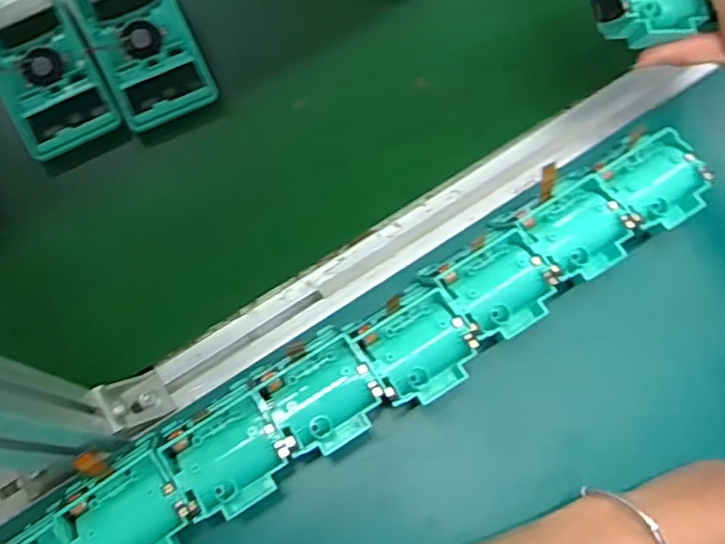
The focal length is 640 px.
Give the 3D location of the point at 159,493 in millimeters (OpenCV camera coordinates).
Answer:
(-131, 142, 403)

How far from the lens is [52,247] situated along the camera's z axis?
1.775ft

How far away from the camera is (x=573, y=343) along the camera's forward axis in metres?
0.487

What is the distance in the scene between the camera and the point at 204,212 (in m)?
0.588

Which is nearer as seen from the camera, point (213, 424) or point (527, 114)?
point (213, 424)

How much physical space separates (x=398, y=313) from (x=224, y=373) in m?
0.142

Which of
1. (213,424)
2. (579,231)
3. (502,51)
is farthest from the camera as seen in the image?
(502,51)

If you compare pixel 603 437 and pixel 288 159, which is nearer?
pixel 603 437

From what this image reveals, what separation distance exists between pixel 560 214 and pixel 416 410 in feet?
0.586

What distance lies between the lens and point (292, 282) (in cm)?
49.8

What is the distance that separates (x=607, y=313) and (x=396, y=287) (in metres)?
0.165

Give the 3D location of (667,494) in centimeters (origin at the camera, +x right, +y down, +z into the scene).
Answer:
(19.9, 14.6, 42.4)

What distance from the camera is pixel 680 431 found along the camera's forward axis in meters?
0.484

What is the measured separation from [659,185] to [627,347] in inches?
4.92

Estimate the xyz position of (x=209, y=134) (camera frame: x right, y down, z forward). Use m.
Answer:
(-0.140, -0.126, 0.580)

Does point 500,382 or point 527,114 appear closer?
point 500,382

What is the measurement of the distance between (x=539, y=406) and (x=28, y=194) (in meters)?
0.446

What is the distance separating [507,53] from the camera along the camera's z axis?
1.840 ft

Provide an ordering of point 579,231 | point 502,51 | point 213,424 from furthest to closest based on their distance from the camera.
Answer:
point 502,51
point 579,231
point 213,424

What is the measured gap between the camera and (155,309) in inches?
22.77

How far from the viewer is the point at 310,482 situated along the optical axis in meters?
0.449

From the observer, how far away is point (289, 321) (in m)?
0.492

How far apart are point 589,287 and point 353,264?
0.184 metres
